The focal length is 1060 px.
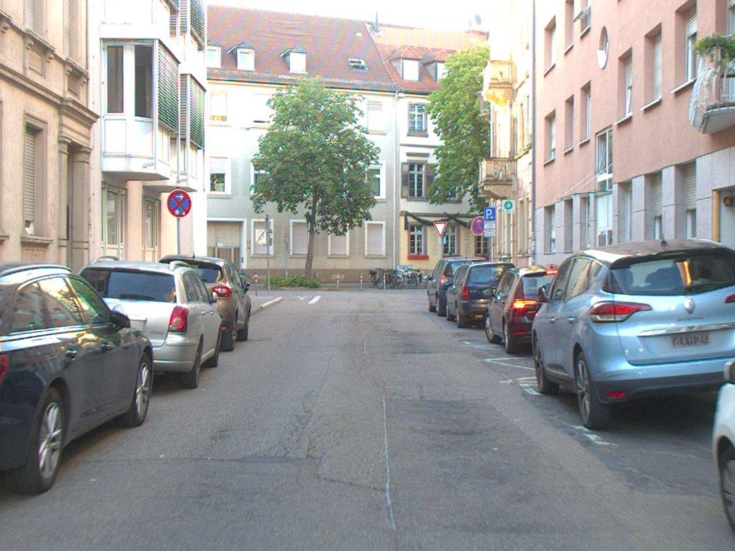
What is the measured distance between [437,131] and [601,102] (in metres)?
39.7

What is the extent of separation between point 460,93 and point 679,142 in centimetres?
4293

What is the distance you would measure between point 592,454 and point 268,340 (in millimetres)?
13296

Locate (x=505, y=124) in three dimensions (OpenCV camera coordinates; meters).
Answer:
(5.57, -5.81, 42.51)

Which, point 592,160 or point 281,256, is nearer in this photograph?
point 592,160

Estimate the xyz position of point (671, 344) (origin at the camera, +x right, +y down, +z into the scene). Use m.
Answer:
(2.70, 0.58, 9.35)

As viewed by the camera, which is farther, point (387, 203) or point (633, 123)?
point (387, 203)

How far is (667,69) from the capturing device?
2024 cm

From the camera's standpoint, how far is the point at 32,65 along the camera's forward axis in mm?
19101

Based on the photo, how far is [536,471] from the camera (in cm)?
775

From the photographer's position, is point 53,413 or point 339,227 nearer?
point 53,413

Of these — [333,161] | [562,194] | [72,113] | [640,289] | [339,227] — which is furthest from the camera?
[339,227]

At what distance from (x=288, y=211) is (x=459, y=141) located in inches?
458

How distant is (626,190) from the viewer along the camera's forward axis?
24077 millimetres

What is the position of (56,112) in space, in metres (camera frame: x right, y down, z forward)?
(-6.02, -3.01, 20.49)

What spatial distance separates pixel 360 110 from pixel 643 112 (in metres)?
46.6

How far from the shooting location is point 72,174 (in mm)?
22512

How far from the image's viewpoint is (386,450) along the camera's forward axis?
8435mm

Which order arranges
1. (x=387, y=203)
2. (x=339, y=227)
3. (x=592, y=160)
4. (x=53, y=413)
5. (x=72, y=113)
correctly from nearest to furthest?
(x=53, y=413)
(x=72, y=113)
(x=592, y=160)
(x=339, y=227)
(x=387, y=203)

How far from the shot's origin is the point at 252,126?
64945mm

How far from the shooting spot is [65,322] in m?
8.06

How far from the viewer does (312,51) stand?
69455 mm

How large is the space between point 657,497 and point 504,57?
122 ft
